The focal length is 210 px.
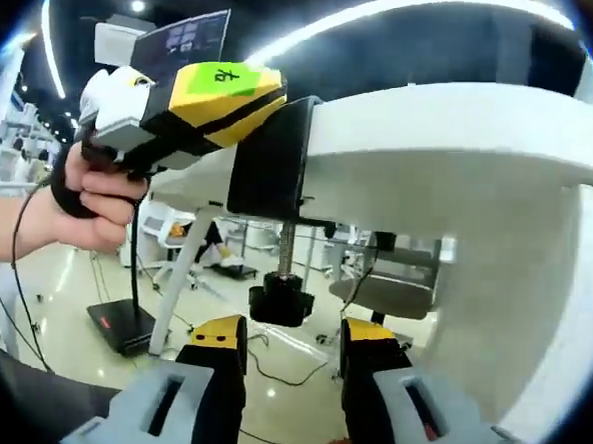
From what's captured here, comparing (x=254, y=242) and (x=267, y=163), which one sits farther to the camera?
(x=254, y=242)

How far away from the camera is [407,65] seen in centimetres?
195.7

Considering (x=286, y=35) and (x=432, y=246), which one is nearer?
(x=432, y=246)

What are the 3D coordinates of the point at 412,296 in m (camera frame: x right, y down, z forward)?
(0.566, 0.370, 0.883)

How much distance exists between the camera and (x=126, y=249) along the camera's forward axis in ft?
5.161

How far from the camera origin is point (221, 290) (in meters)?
1.709

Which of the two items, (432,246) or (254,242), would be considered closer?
(432,246)

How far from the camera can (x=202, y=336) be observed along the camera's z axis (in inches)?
3.11

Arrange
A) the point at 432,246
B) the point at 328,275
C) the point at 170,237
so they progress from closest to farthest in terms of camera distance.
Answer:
the point at 432,246 < the point at 170,237 < the point at 328,275

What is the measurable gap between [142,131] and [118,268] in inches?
86.46

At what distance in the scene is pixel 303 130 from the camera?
0.081 m

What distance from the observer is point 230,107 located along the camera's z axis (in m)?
0.078

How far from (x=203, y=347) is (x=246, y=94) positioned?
105mm

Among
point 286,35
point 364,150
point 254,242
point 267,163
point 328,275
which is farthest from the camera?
point 254,242

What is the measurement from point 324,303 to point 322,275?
1.103 metres

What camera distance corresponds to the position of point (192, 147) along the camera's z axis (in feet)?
0.349

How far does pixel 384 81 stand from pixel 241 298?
10.984 feet

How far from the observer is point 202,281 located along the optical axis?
1.812 metres

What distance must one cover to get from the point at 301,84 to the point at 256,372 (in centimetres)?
372.7

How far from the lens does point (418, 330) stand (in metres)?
1.246

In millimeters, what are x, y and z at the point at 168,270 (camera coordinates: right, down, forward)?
(-1198, 463, 1693)

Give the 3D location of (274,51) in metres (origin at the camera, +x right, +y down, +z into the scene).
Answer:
(-0.256, -2.003, 1.878)

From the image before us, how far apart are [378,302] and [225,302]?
44.97 inches
